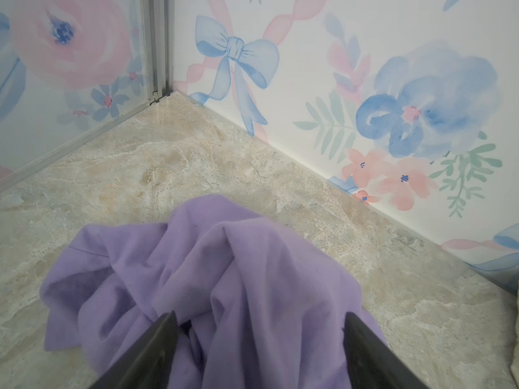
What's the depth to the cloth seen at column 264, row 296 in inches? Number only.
3.9
